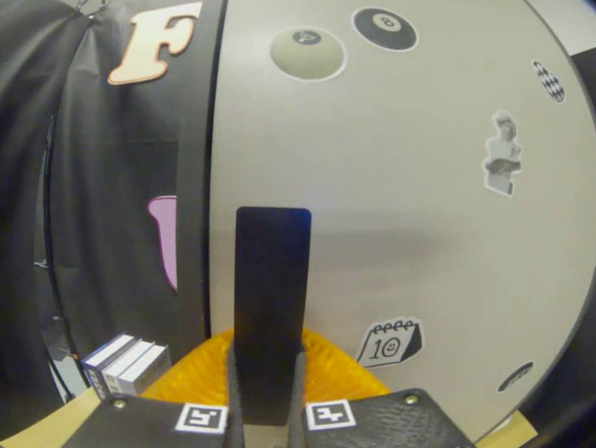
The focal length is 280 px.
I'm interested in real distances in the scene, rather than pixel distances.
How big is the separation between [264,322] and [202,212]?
0.229ft

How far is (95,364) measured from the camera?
31.8 cm

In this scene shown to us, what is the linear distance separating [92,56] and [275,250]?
971 mm

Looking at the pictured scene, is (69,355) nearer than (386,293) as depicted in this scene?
No

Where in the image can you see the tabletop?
[52,437]

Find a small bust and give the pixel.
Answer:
(502, 153)

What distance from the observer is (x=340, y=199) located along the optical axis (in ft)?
0.485

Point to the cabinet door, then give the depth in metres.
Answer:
(400,223), 0.151 metres

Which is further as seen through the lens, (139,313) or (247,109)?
(139,313)

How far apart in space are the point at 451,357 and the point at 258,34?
0.279 metres

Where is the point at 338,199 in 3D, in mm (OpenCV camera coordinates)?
(22, -15, 148)

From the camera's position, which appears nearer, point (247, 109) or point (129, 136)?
point (247, 109)

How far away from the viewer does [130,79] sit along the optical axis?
0.571 meters

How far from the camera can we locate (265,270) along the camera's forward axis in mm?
107

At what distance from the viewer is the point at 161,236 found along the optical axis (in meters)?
0.596

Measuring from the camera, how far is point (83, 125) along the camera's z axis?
0.570 meters

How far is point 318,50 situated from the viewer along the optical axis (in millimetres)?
140

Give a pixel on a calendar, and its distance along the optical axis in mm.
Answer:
[391,342], 157 mm

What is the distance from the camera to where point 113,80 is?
56.7cm

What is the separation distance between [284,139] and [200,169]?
4.7 cm

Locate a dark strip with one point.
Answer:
(273,293)

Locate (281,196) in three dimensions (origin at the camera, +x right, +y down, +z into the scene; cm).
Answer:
(-0.8, -1.6, 14.5)
